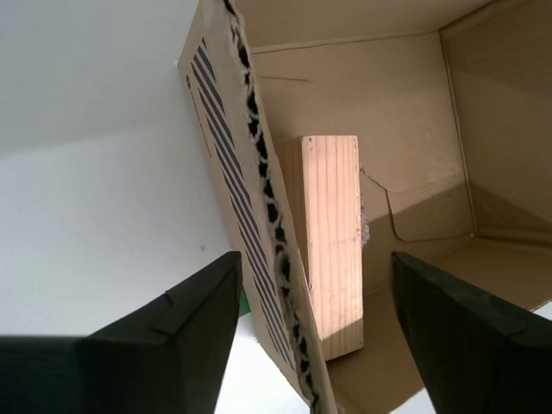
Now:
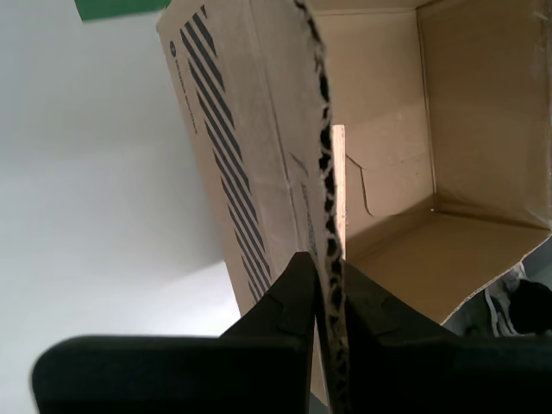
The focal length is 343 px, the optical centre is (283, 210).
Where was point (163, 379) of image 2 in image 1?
on the gripper
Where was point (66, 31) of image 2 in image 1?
out of view
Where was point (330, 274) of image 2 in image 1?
on the gripper
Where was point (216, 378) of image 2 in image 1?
on the gripper
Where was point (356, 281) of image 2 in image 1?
on the gripper
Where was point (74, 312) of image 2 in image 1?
[50, 292]
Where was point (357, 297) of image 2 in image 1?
on the gripper
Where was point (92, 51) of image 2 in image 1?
out of view
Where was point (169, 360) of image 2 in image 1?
on the gripper
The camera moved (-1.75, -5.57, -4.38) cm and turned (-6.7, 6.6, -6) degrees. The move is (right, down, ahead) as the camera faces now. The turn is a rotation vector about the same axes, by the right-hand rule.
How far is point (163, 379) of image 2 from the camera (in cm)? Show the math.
Match in image 1: it moves with the camera, so can't triangulate
Depth ≈ 3.5 cm
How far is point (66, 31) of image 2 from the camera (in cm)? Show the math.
Match in image 1: out of view, so can't triangulate
Depth ≈ 18.5 cm
